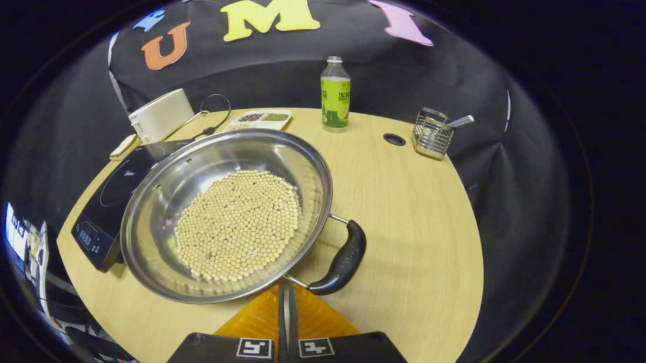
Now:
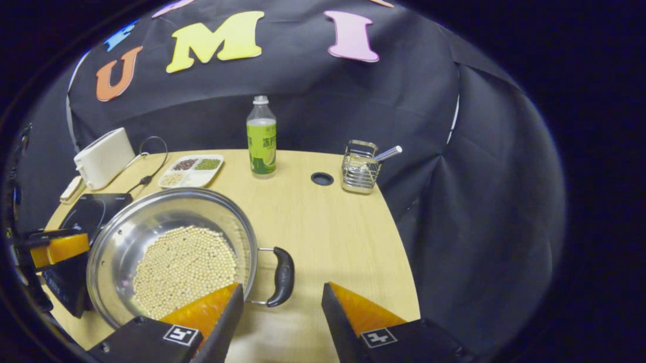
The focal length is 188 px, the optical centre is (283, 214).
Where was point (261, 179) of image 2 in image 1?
[334, 133]
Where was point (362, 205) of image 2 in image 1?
[435, 169]
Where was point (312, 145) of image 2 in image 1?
[380, 113]
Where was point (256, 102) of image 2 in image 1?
[330, 60]
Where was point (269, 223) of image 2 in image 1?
[343, 173]
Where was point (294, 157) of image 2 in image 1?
[364, 119]
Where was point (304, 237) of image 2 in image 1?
[382, 189]
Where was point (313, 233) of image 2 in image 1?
[390, 187]
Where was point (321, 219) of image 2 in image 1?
[397, 175]
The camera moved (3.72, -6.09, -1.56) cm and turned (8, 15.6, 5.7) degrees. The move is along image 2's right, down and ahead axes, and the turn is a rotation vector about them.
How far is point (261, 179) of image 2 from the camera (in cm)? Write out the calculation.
In image 1: (334, 133)
Lens distortion: too large to triangulate
Depth ≈ 43.7 cm
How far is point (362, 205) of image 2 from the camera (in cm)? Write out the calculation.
In image 1: (435, 169)
Lens distortion: too large to triangulate
Depth ≈ 37.7 cm
